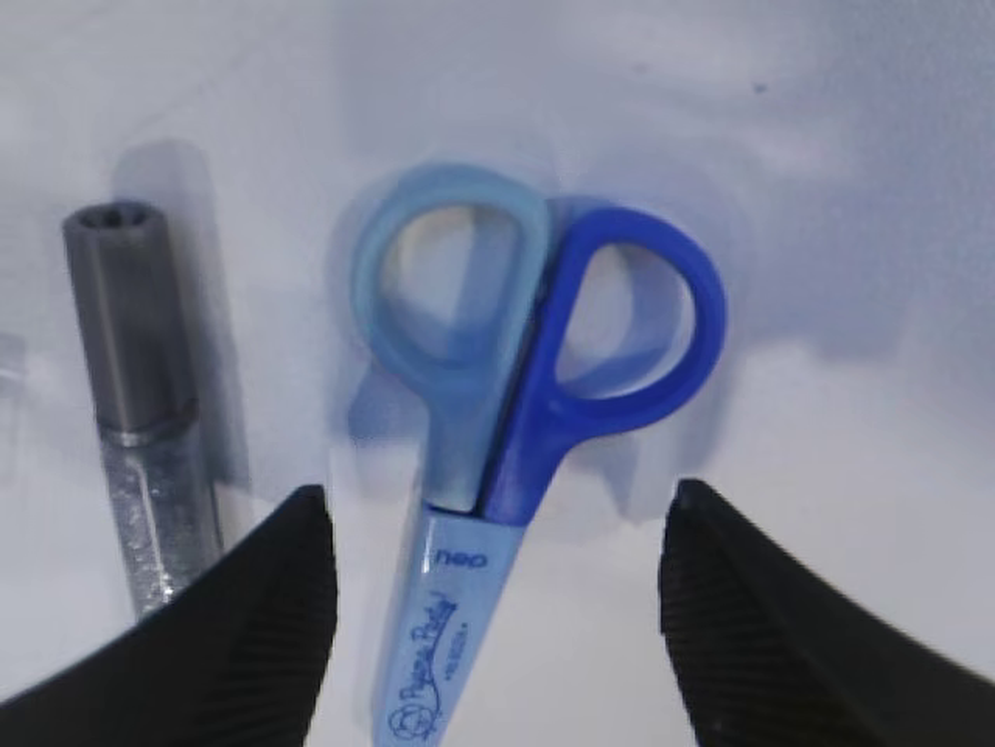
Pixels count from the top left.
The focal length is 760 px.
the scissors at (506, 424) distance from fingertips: 0.014 metres
